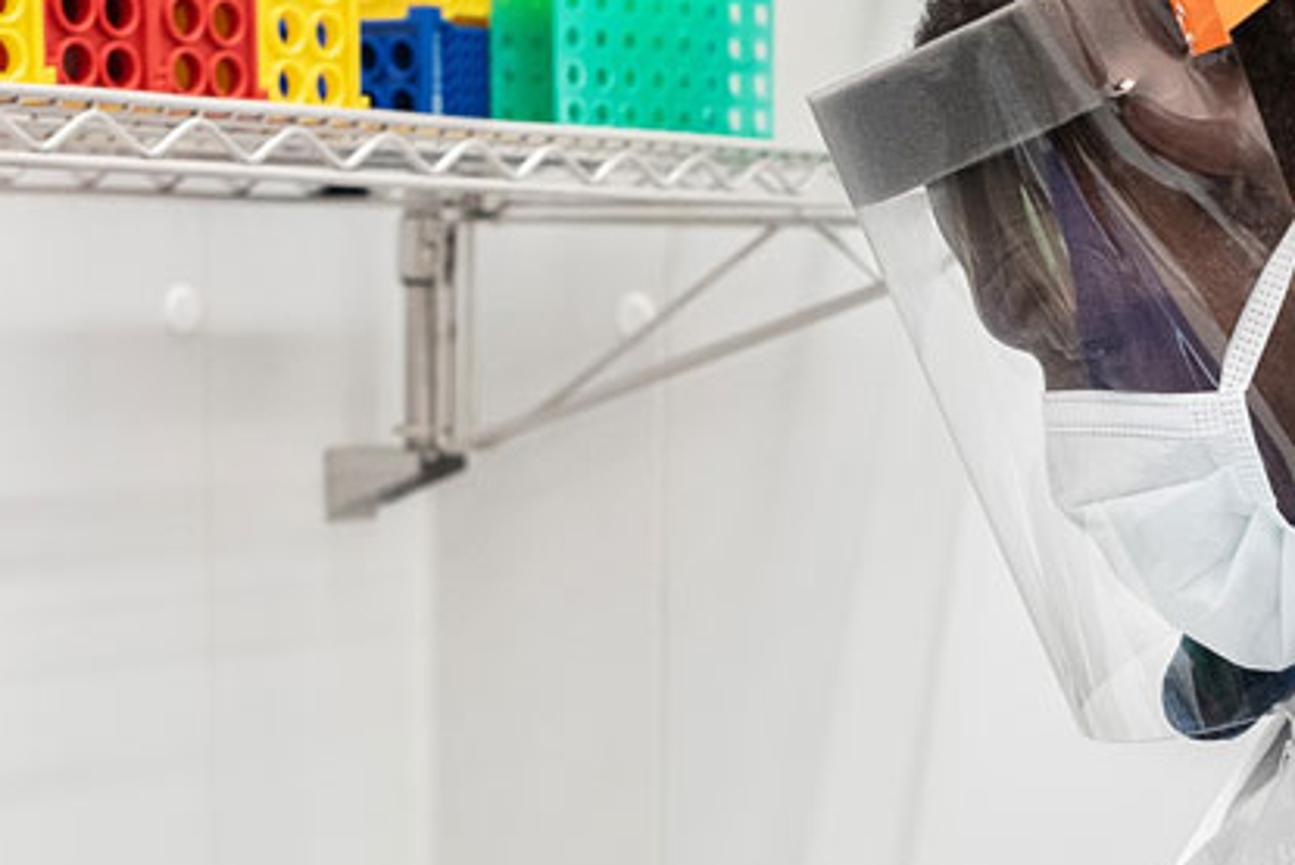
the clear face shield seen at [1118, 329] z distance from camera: 1.49 m.
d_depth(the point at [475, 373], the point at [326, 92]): 0.52 m.
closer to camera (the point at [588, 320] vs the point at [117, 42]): The point at [117, 42].
